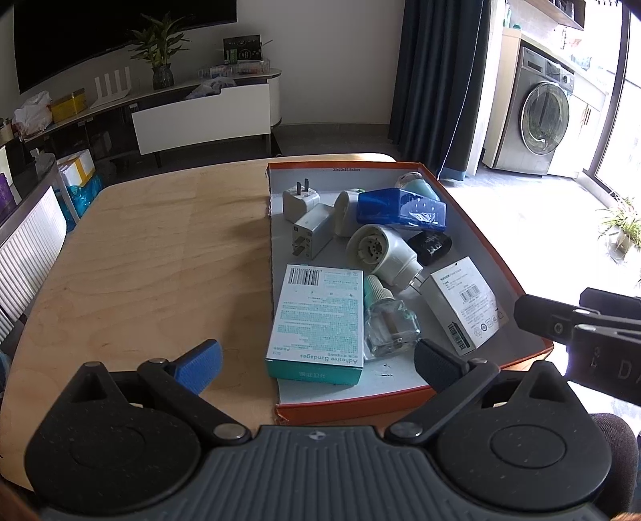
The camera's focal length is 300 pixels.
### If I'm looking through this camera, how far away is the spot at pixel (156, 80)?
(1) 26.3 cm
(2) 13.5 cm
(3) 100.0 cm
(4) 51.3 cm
(3) 100.0 cm

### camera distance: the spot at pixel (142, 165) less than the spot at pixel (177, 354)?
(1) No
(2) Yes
(1) No

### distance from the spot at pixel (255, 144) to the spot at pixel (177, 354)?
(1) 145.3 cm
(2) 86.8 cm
(1) 145.3 cm

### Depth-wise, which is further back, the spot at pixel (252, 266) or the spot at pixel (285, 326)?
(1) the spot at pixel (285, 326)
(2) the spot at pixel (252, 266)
(2) the spot at pixel (252, 266)

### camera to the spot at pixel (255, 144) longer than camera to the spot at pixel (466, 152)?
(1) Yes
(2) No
(1) Yes

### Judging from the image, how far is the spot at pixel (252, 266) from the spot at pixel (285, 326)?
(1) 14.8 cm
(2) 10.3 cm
(2) 10.3 cm

